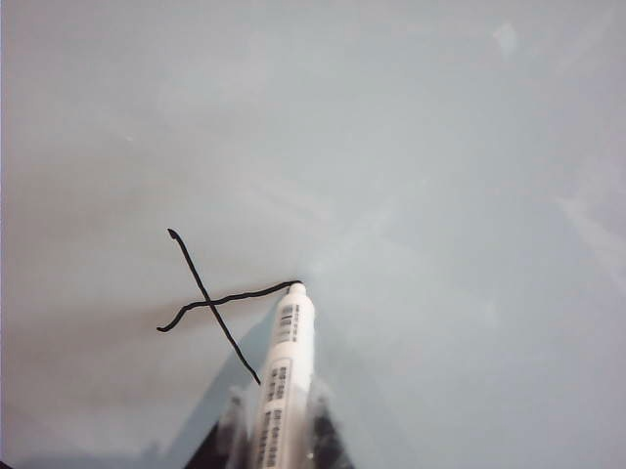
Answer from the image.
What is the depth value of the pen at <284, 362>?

4.6 in

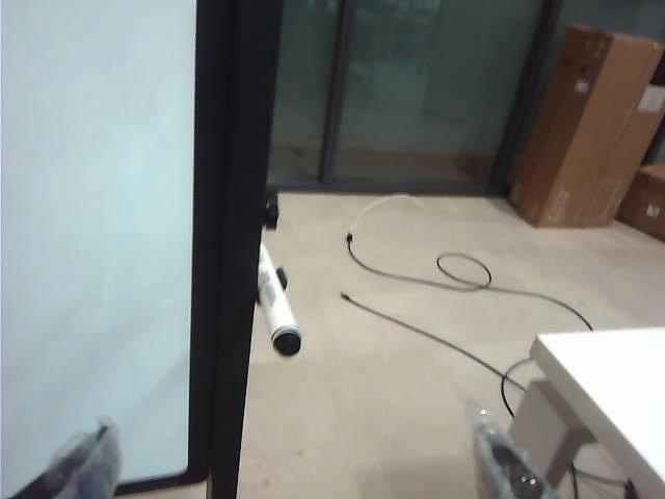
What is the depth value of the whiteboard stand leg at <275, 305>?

10.5 in

